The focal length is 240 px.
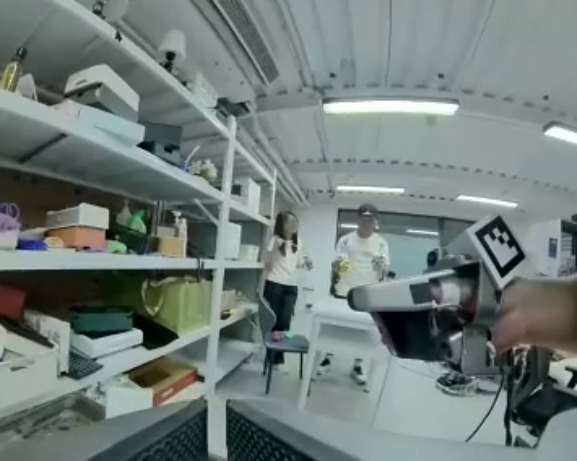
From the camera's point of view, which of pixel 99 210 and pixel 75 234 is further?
pixel 99 210

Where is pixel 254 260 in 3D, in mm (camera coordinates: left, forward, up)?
(296, 2160, -263)

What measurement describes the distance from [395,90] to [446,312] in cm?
273.4

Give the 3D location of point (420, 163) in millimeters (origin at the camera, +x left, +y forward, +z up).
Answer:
(-2173, 4057, 1138)

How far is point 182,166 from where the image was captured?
1131 mm

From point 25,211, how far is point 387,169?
4585 millimetres

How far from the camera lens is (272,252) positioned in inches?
92.10

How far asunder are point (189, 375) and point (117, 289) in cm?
70.7

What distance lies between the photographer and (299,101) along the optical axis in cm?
252.3

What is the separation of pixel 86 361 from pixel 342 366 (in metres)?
2.454

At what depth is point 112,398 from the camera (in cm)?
29.9

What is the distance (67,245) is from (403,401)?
8.275 ft

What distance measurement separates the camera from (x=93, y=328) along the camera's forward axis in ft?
2.225

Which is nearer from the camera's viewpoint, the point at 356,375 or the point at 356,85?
the point at 356,375

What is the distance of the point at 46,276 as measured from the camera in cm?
83.3

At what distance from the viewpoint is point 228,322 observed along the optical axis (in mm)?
1587

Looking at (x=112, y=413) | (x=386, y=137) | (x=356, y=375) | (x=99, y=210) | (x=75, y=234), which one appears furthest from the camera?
(x=386, y=137)

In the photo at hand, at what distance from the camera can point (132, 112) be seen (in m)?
0.839

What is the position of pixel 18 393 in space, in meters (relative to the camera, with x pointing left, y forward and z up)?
(0.655, 0.281, -0.388)

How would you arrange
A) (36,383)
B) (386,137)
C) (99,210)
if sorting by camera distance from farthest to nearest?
1. (386,137)
2. (99,210)
3. (36,383)

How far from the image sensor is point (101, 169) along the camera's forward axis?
89.8 centimetres

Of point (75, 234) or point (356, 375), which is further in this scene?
point (356, 375)

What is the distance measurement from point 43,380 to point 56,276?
783 mm
